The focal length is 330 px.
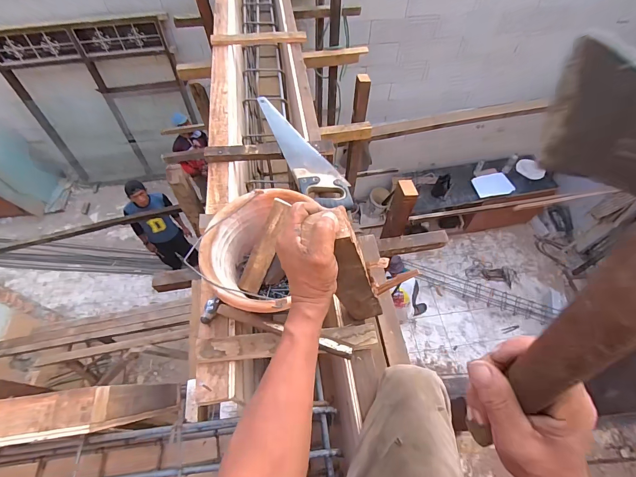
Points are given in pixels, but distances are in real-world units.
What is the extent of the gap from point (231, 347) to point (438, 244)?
2.875 ft

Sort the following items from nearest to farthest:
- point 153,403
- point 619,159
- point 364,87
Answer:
point 619,159
point 153,403
point 364,87

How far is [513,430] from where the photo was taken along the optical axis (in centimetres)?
23.6

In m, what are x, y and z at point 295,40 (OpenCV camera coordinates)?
(-0.082, -0.712, 1.179)

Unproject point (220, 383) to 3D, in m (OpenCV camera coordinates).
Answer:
(-0.171, 0.256, 0.578)

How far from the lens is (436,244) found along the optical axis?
3.976 ft

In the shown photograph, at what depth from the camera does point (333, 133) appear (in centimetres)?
158.0

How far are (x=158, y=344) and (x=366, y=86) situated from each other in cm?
229.0

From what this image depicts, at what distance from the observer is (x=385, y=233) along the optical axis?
1.256 metres

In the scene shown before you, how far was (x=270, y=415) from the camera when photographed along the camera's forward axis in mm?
317

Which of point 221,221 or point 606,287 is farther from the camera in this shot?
point 221,221

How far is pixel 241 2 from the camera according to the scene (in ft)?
5.080

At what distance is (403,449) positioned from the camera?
0.476 meters

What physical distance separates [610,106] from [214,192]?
779 mm

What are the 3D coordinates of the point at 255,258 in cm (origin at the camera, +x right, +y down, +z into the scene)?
(-12.7, 4.0, 66.8)

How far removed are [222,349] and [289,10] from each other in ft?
4.353

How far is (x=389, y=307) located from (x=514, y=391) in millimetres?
802

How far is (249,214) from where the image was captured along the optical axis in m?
0.684

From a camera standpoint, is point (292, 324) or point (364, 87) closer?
point (292, 324)

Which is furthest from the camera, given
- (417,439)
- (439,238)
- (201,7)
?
(201,7)

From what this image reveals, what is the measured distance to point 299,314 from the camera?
1.227 ft

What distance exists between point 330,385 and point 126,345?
2097mm

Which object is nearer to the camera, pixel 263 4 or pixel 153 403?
pixel 153 403
